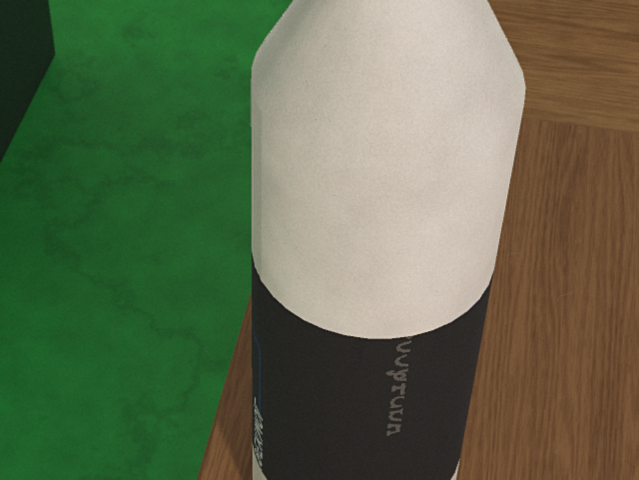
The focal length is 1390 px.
Measured in 3D, the distance from the point at 238,188 to the point at 309,258 is 1.564m.
Measured in 3D, the distance from the point at 142,110 to the point at 312,355 is 1.675m.
Measured in 3D, the distance from the point at 377,363 to the point at 402,169 is 0.091m.
The distance from the camera to the point at 238,188 comes out to 2.011m.
